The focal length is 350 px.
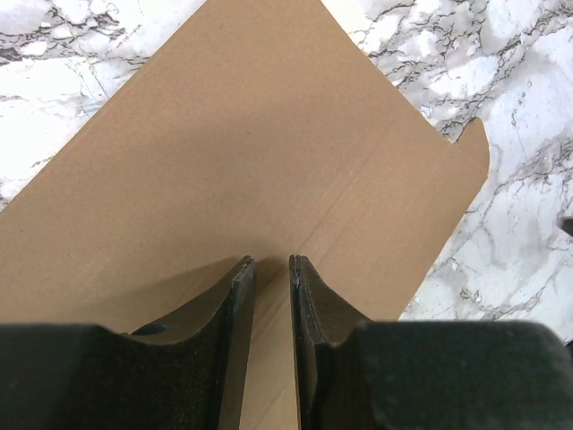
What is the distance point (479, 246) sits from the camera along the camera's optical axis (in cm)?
28.9

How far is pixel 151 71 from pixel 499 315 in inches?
13.07

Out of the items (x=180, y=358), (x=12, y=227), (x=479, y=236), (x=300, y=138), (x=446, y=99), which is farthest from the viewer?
(x=479, y=236)

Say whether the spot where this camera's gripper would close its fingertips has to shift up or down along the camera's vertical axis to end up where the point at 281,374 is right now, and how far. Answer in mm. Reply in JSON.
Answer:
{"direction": "down", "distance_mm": 55}

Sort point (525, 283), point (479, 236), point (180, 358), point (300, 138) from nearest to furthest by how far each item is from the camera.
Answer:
point (180, 358), point (300, 138), point (479, 236), point (525, 283)

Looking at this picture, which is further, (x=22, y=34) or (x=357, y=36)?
(x=357, y=36)

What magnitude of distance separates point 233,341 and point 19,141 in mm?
135

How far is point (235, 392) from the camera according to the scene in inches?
3.80

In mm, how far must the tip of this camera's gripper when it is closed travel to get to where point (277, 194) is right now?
34

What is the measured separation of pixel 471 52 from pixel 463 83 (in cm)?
2.4

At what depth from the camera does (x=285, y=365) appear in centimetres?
16.7

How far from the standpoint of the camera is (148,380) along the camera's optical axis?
0.149 ft

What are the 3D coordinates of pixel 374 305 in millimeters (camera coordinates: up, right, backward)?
(-45, 45, -185)

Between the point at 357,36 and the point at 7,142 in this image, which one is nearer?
the point at 7,142

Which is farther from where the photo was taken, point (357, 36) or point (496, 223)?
point (496, 223)

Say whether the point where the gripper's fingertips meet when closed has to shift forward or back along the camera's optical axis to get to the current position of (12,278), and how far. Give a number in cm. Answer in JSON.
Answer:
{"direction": "back", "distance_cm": 1.9}

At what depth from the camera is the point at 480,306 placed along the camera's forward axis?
0.980ft

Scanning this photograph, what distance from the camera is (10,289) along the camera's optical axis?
0.425 feet

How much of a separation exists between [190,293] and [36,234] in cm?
6.3

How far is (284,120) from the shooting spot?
16.6cm

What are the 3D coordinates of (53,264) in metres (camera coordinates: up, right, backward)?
(-0.017, -0.091, -0.134)

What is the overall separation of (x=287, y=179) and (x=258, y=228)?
0.090ft

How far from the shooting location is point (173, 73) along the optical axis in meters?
0.155

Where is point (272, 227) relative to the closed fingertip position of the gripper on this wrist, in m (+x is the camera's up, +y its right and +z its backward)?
(0.015, -0.001, -0.015)

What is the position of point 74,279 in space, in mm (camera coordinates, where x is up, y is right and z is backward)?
(-23, -84, -135)

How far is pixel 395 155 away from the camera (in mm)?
199

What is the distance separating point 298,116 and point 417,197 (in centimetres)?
8.7
